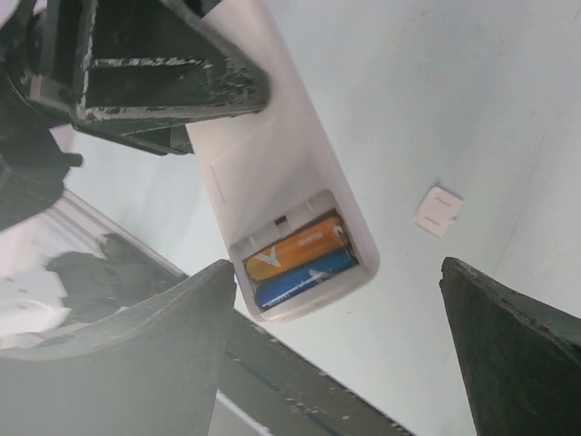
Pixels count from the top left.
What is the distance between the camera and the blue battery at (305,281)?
approximately 5.3 inches

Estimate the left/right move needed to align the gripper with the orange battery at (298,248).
left by 0.6 inches

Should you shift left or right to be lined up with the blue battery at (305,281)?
left

